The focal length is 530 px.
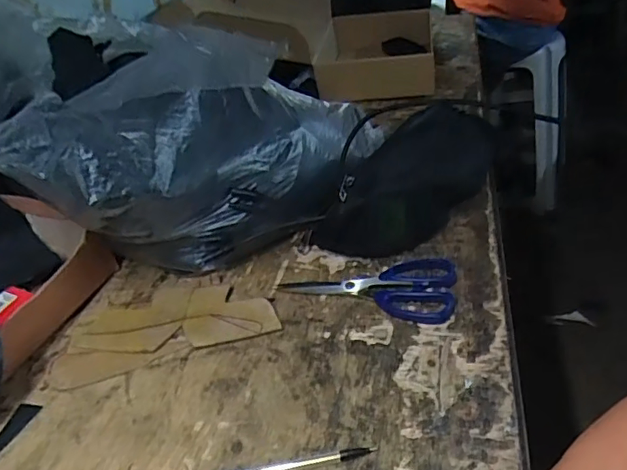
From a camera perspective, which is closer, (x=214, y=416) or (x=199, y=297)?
(x=214, y=416)

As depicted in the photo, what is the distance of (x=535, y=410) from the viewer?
47.26 inches

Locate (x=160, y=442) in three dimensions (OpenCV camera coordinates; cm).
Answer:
(-12.2, 17.0, 45.1)

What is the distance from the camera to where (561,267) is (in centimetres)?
152.4

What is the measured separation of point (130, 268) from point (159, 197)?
6.36 inches

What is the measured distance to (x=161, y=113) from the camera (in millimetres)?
556

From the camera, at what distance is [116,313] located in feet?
1.879

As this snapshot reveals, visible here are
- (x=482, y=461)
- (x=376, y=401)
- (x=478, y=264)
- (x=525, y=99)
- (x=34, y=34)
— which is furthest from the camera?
(x=525, y=99)

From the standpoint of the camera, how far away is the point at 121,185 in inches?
19.80

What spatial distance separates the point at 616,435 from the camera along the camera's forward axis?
30.4 centimetres

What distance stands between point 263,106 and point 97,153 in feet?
0.643

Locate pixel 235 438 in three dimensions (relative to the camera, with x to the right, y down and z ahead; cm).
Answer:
(-6.2, 16.6, 43.8)

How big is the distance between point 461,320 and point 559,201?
4.808 ft

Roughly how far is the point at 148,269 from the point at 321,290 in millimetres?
207

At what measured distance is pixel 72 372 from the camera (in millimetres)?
524

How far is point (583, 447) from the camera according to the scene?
11.98 inches

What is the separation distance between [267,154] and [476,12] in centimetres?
117.7

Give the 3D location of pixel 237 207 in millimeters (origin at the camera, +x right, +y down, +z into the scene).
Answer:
(-76, -28, 565)

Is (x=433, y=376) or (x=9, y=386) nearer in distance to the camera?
(x=433, y=376)

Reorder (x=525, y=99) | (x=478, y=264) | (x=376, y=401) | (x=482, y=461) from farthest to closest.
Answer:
(x=525, y=99) → (x=478, y=264) → (x=376, y=401) → (x=482, y=461)

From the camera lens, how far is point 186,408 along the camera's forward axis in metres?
0.472

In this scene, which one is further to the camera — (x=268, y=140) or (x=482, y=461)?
(x=268, y=140)

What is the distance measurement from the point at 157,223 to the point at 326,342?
0.645 feet
